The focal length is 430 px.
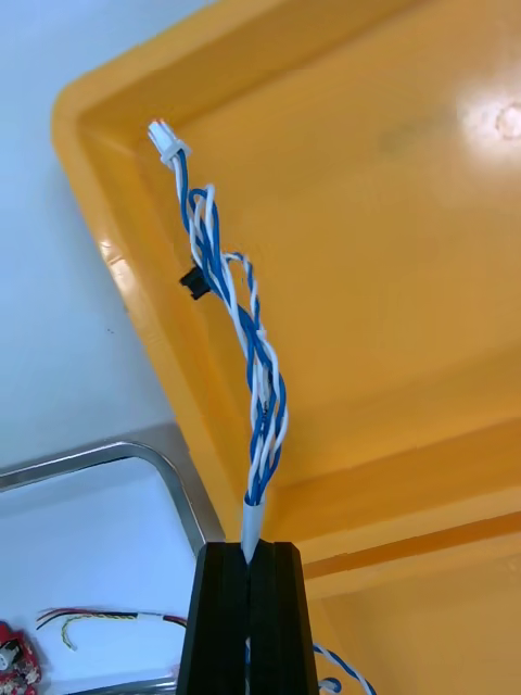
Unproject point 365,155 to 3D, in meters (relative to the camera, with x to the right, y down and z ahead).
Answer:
(0.072, -0.121, 0.269)

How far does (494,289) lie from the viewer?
0.902ft

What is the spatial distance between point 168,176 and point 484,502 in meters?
0.28

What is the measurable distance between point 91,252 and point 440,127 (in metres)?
0.25

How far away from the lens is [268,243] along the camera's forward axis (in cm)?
29.0

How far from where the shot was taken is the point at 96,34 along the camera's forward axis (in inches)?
10.93

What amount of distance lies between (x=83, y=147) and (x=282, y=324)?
0.16m

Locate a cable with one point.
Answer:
[261,380]

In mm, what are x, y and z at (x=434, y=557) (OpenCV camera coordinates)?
(108, 123, 249)

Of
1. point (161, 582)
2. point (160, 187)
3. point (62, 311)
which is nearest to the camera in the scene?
point (160, 187)

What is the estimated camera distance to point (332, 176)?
0.28 meters

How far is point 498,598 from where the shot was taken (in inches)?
12.57

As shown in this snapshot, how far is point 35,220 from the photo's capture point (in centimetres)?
31.3

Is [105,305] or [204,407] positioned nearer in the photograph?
[204,407]

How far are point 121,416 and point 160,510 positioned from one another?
8.3 cm

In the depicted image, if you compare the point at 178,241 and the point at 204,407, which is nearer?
the point at 204,407

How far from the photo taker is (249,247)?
0.29 metres

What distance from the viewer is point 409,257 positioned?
27.8 centimetres
